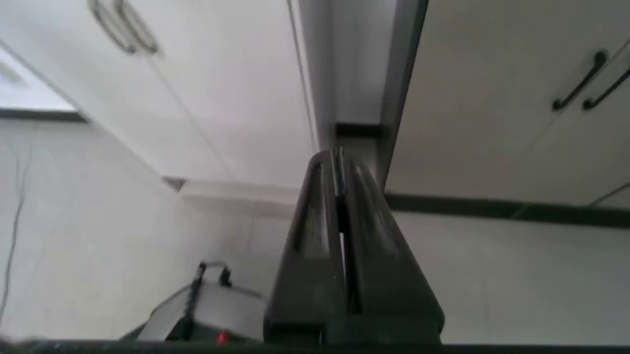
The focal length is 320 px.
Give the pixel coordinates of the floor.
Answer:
(98, 246)

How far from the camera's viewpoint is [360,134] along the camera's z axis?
126.7cm

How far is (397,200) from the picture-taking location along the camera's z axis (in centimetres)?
108.6

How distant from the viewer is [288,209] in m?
1.138
